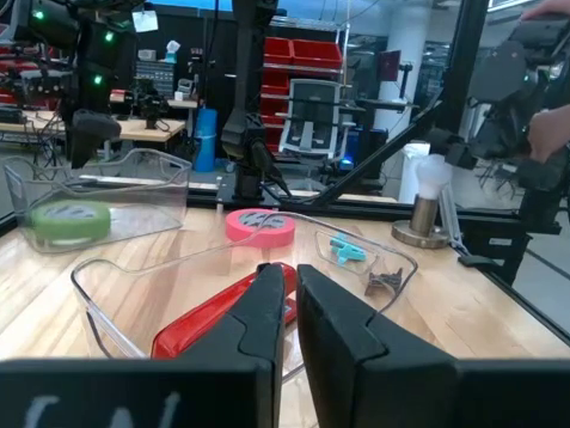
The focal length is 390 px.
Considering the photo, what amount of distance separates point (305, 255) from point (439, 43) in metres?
4.324

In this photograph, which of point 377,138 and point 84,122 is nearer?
point 84,122

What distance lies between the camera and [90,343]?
1.151 feet

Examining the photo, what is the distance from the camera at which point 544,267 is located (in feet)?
9.374

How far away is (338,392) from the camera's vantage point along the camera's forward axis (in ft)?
0.231

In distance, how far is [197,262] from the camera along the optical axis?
533mm

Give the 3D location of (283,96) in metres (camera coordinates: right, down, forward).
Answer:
(-0.018, -1.026, 3.392)

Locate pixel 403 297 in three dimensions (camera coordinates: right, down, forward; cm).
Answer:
(15.0, 10.7, 50.6)

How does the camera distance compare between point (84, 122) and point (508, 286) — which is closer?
point (84, 122)

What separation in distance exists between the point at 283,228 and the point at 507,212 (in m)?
0.539

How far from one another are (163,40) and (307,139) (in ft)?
7.088

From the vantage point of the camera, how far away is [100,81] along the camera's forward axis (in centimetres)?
50.4

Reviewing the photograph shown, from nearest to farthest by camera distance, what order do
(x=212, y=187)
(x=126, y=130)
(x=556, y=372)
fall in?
(x=556, y=372)
(x=212, y=187)
(x=126, y=130)

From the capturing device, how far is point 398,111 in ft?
12.221

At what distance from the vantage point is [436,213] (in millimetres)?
714

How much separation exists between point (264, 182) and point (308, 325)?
743 millimetres

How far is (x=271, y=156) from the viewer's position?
2.457 ft

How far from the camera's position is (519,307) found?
51.5 centimetres

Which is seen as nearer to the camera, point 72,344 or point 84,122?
point 72,344

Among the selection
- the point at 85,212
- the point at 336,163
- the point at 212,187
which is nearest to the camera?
the point at 85,212

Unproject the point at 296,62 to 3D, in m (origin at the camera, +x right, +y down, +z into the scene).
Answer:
(0.103, -1.413, 3.642)

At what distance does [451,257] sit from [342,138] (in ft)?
10.047

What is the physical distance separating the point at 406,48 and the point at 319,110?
1.533 m
